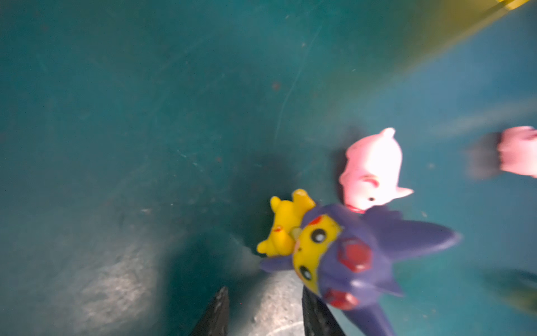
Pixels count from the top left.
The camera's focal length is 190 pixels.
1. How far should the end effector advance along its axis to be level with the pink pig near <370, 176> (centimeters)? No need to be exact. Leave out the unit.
4
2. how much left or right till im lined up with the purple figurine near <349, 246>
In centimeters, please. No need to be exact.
right by 3
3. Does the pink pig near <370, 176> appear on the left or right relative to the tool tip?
right
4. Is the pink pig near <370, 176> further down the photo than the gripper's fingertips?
no
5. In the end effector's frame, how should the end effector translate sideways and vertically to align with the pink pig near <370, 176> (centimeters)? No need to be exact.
right by 6 and up by 4
